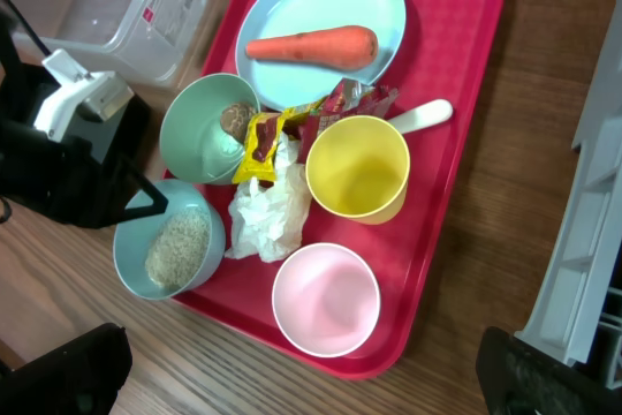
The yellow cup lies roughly 9.6 in from the fingertips.
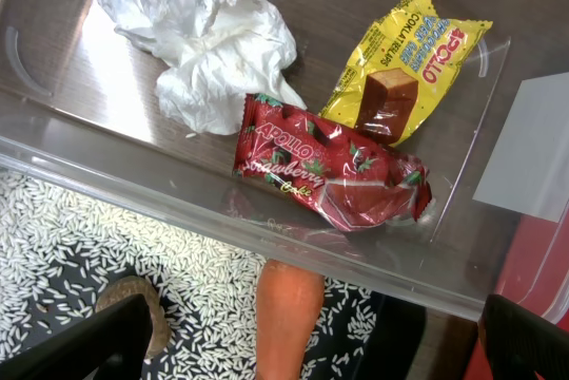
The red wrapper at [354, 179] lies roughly 4.0 in from the fingertips.
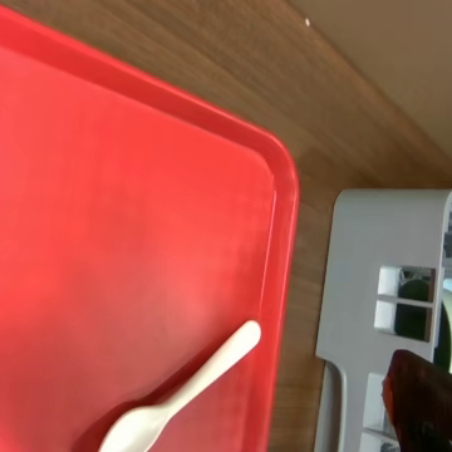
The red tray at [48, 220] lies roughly 6.3 in from the fingertips.
